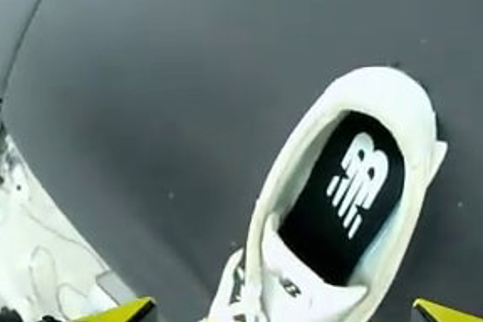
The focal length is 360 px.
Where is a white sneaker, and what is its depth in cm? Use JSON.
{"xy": [337, 208], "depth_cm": 21.5}
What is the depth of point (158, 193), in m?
0.300
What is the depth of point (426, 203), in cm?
23.9
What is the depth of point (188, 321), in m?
0.305
